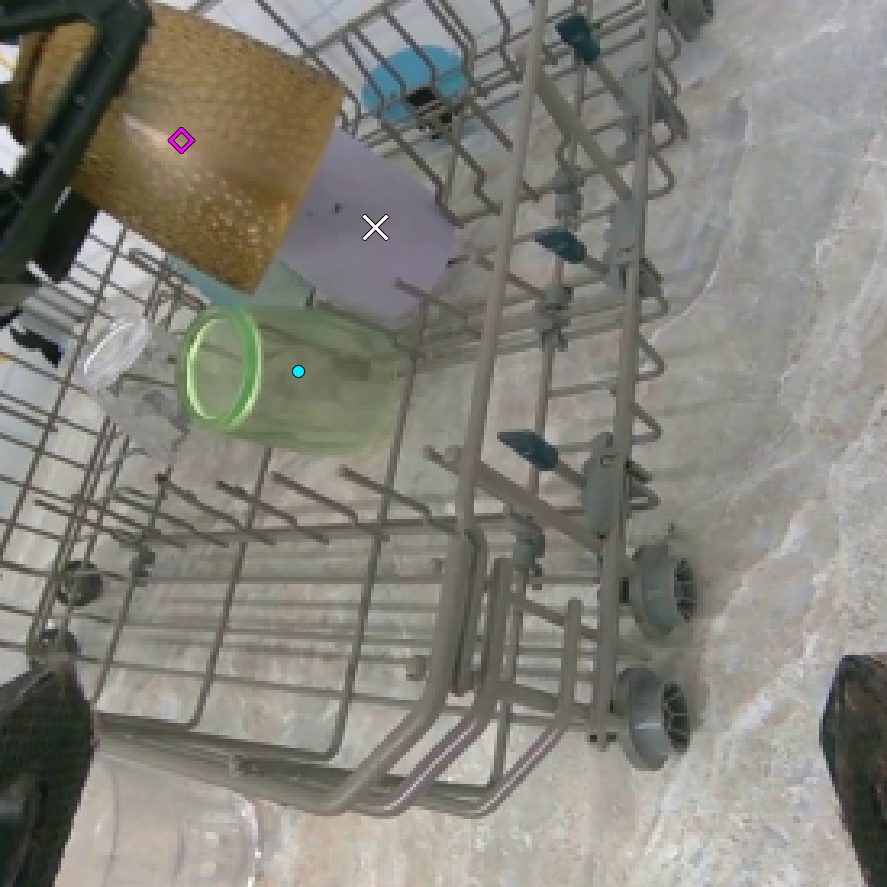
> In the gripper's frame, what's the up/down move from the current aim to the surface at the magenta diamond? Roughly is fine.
Go 5 cm up.
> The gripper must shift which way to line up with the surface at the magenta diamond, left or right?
Confirmed: left.
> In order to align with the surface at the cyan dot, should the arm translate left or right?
Left, judging by the image.
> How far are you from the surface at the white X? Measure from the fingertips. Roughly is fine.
The surface at the white X is 33 cm away.
